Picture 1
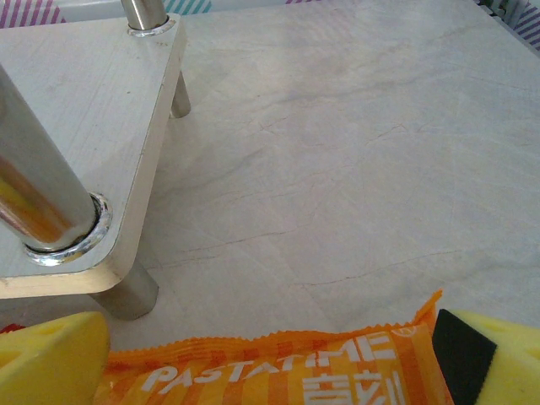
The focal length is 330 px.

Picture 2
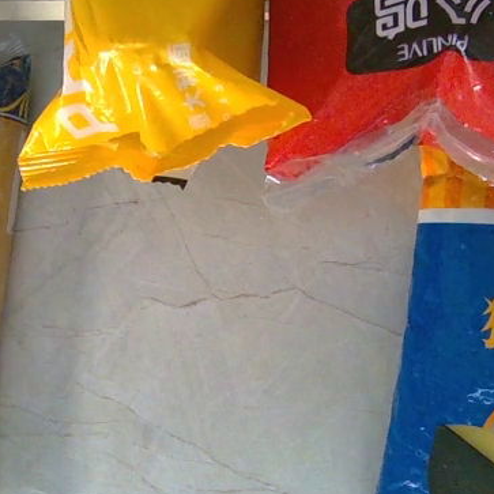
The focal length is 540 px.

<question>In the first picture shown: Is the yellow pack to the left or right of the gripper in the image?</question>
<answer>right</answer>
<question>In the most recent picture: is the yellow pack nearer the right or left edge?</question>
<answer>left</answer>
